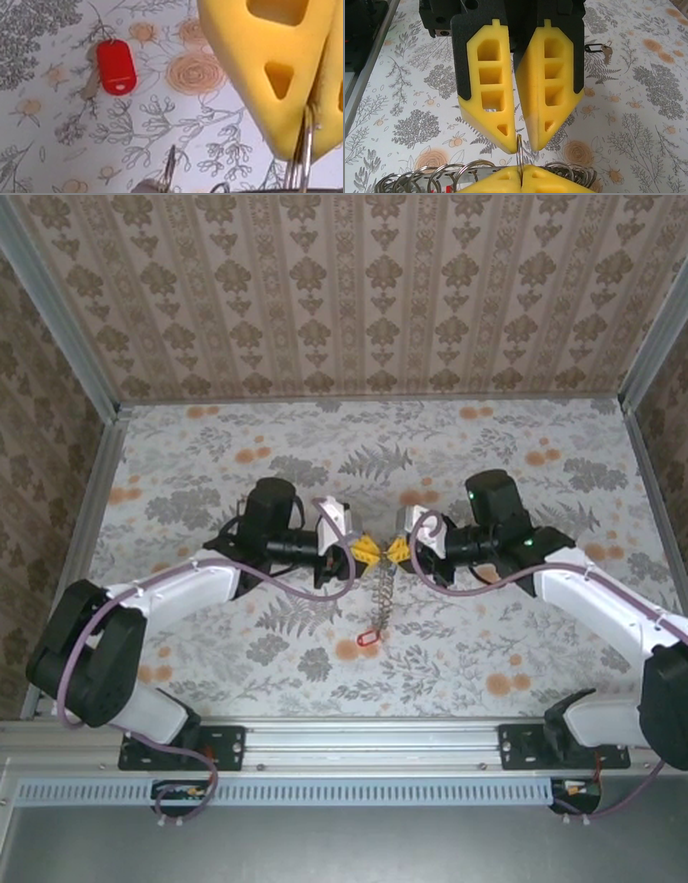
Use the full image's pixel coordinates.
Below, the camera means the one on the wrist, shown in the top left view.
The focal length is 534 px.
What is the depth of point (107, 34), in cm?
37.8
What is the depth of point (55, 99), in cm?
33.4
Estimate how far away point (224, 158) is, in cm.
30.8
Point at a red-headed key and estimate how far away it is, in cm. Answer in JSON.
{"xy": [112, 66], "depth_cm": 34.7}
